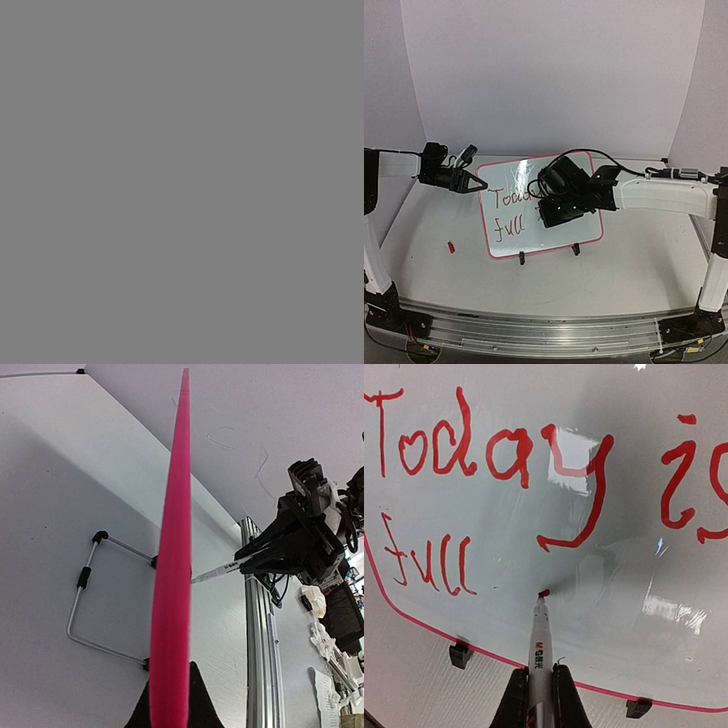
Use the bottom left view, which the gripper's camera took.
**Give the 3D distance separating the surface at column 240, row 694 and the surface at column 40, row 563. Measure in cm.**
~35.7 centimetres

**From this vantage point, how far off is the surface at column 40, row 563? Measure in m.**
~0.248 metres

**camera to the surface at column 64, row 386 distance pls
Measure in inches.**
~19.3 inches

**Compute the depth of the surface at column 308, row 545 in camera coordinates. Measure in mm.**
~247 millimetres

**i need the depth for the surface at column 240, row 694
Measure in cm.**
~37.1 centimetres

